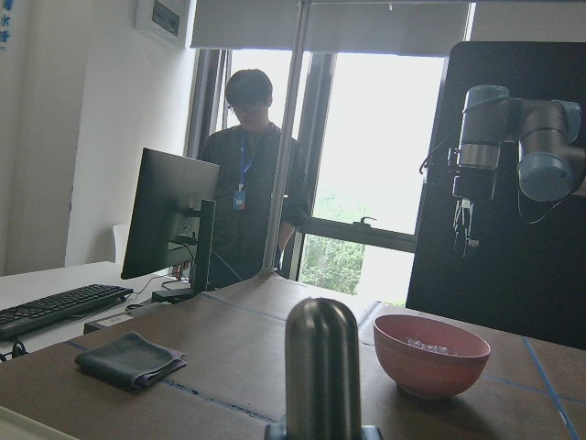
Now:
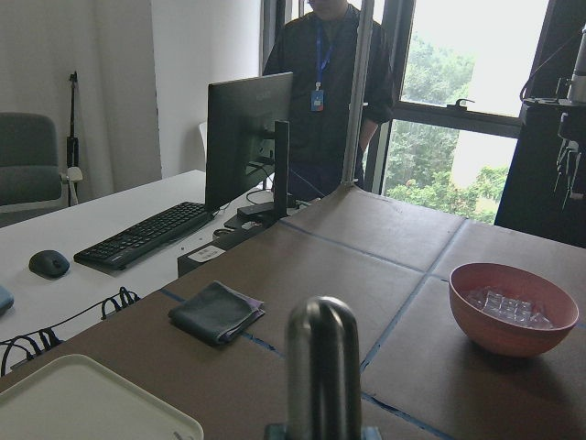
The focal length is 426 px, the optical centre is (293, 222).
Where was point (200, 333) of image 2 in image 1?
[113, 376]
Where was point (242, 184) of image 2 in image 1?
[163, 259]
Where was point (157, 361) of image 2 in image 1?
[59, 402]
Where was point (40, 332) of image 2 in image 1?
out of view
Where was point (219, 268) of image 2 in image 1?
[135, 325]
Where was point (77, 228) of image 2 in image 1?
out of view
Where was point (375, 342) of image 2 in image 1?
hidden
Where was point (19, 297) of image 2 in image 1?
out of view
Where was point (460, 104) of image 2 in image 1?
[364, 221]
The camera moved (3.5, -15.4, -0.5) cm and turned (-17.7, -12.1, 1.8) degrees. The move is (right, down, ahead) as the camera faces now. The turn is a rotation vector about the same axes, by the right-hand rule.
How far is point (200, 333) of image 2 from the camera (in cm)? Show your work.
Same point in image 1: (113, 376)
Lens distortion: small
With the camera's turn undone = (113, 376) rotated by (17.7, 12.1, -1.8) degrees = (222, 237)
Shift in y = 237 − 333 = -96 px
Pixels from centre = 237 − 222 = 15 px
Depth = (focal length × move down − pixels from centre × move ahead) ÷ shift = (426 × (-15.4) − 15 × (-0.5)) ÷ (-96) = (-6560.4 − (-7.5)) ÷ (-96) = -6552.9 ÷ (-96) = 68.3 cm
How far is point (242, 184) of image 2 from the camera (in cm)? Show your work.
Same point in image 1: (163, 259)
Lens distortion: small
With the camera's turn undone = (163, 259) rotated by (17.7, 12.1, -1.8) degrees = (255, 129)
Shift in y = 129 − 184 = -55 px
Pixels from centre = 129 − 222 = -93 px
Depth = (focal length × move down − pixels from centre × move ahead) ÷ shift = (426 × (-15.4) − (-93) × (-0.5)) ÷ (-55) = (-6560.4 − 46.5) ÷ (-55) = -6606.9 ÷ (-55) = 120.1 cm
